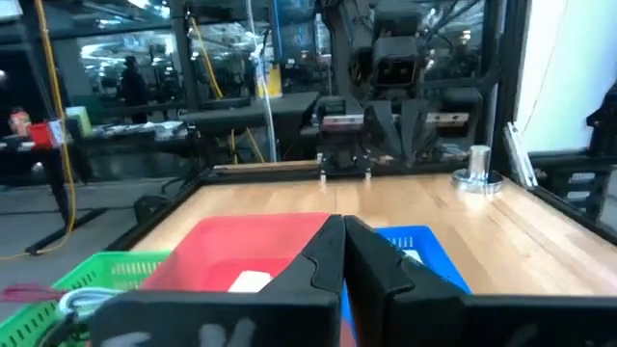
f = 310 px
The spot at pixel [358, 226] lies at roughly 0.096 metres from the camera.
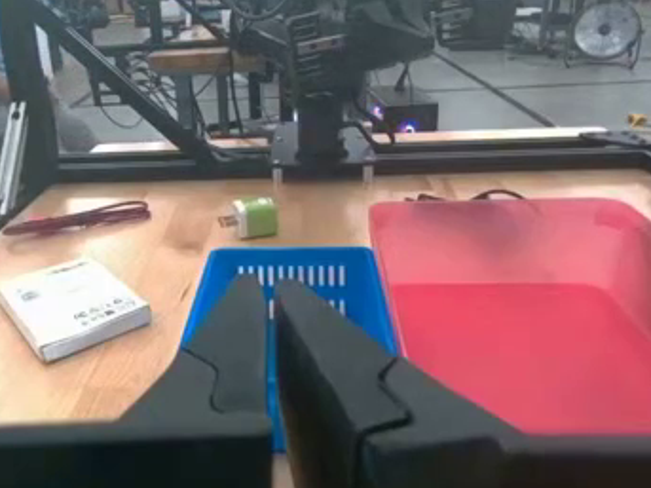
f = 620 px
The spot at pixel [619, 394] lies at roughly 0.393 metres from the camera.
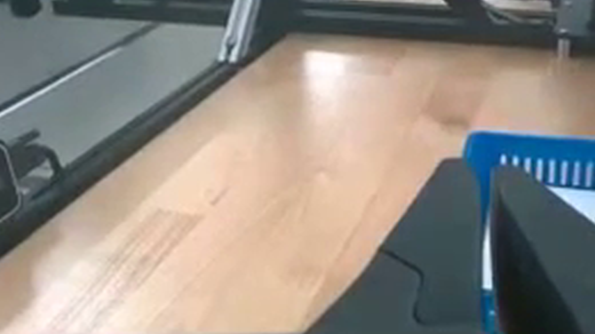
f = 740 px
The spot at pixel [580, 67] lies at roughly 0.665 metres from the camera.
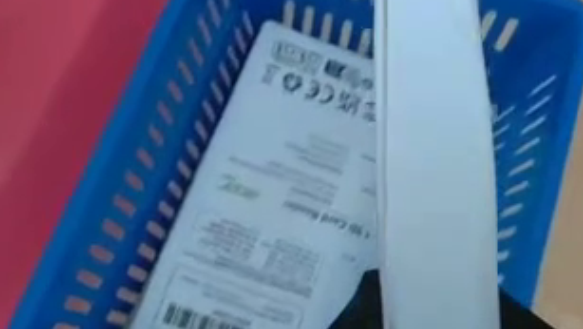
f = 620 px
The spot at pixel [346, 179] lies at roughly 0.183 metres from the camera.
